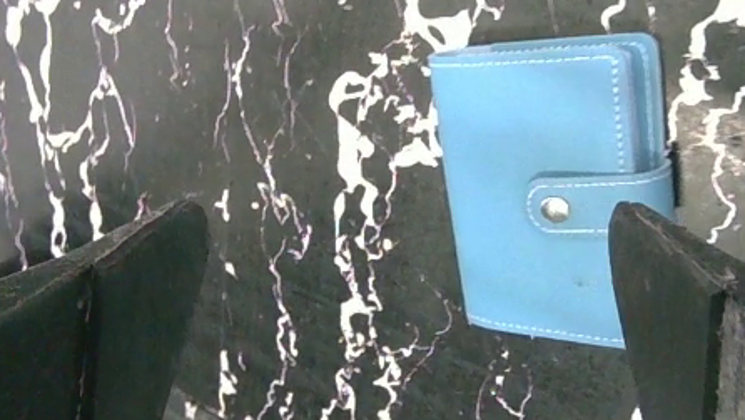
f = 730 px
What's the along-axis gap between the gripper tips and the wallet at pixel 550,106? I need it in cm. No need to be exact. About 7cm.
so is the wallet at pixel 550,106 left of the tool tip or what
Return a boolean. false
